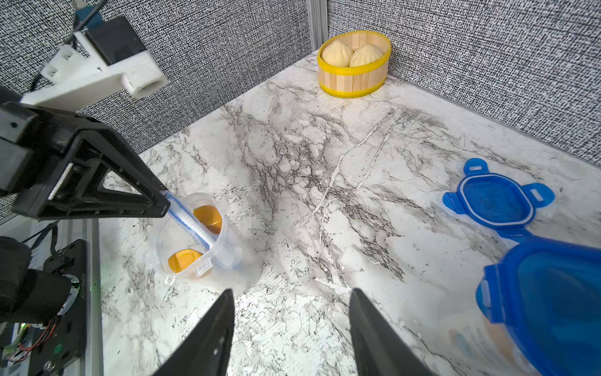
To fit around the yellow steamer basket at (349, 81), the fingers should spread 15.3 centimetres.
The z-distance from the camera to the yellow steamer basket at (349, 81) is 46.8 centimetres.
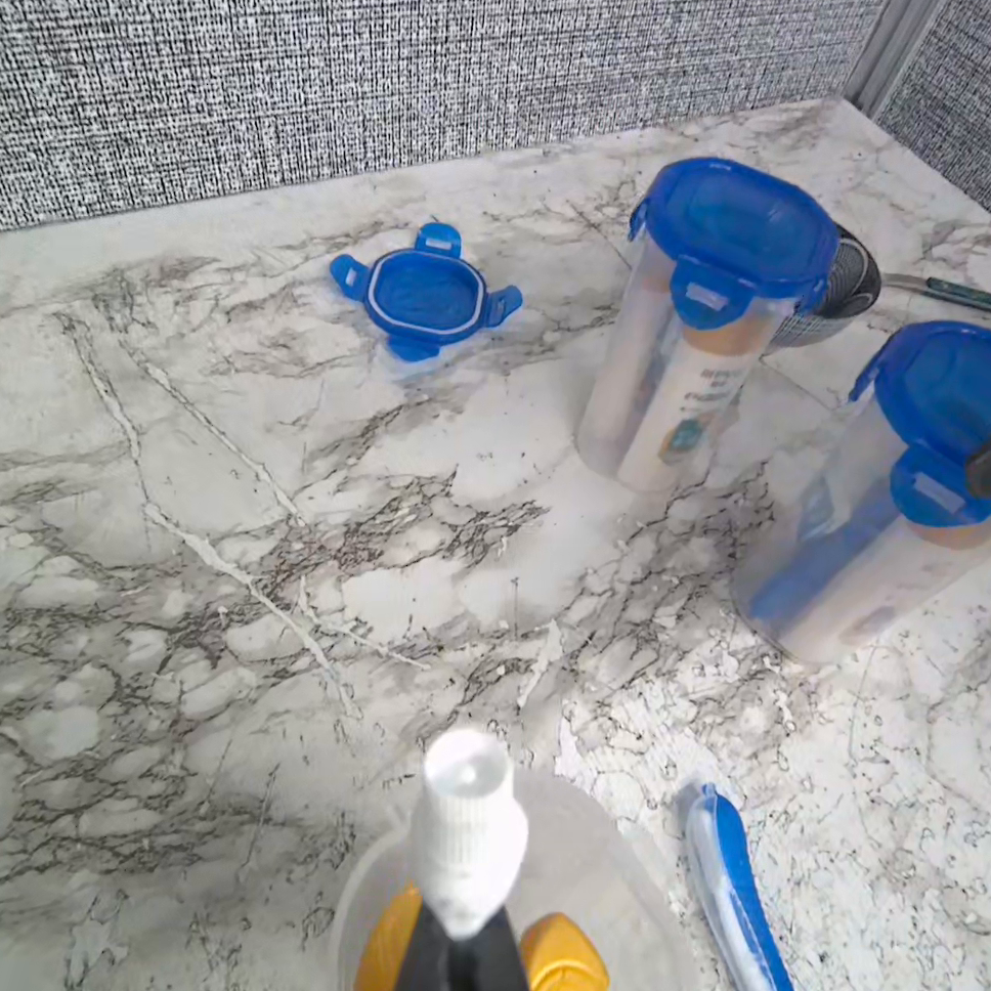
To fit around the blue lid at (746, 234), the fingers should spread 8.3 centimetres.
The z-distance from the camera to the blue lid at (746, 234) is 29.1 centimetres.
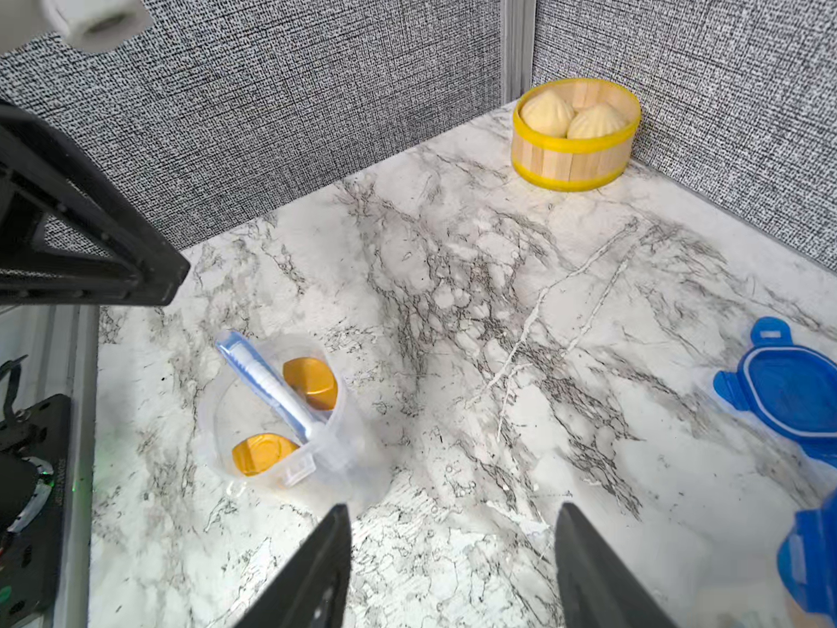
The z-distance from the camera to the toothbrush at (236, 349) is 20.0 centimetres.
